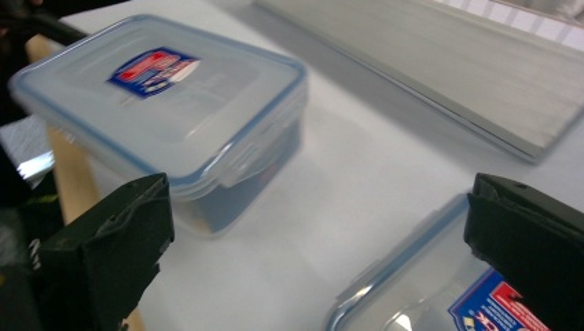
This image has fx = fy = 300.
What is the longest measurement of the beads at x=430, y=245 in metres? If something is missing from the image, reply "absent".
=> absent
